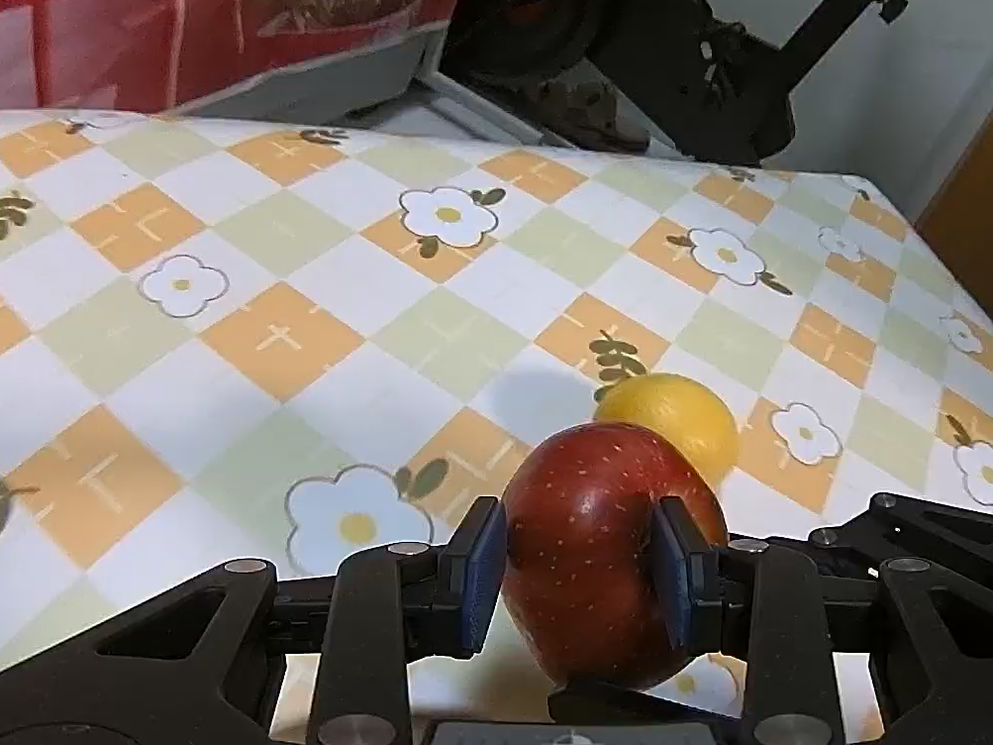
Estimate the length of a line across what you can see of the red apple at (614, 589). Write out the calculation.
Real size ≈ 6.0 cm
Endpoints: (614, 422), (614, 683)
Size in the image = 683 − 422 = 261 px
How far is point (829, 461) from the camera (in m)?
0.360
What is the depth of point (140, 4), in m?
0.677
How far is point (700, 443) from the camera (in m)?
0.280
